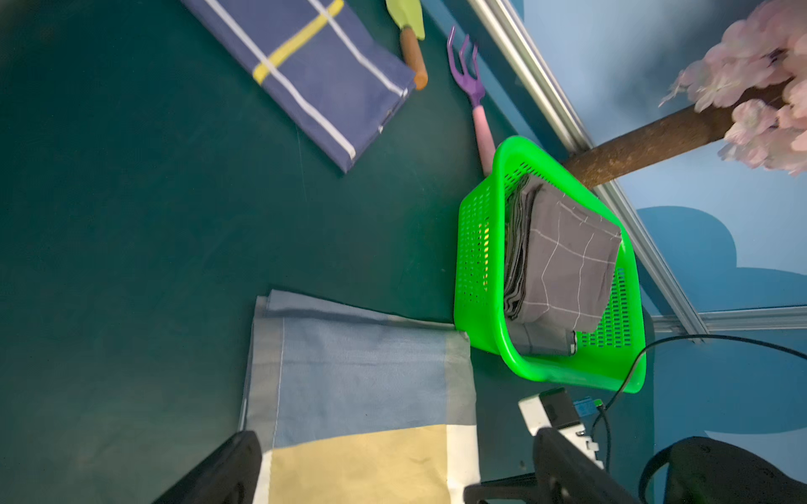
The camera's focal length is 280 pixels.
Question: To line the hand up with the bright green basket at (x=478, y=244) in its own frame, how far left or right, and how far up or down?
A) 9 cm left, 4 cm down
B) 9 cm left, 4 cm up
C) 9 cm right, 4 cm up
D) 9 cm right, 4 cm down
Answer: D

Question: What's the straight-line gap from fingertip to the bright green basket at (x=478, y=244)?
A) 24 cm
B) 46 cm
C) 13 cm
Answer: A

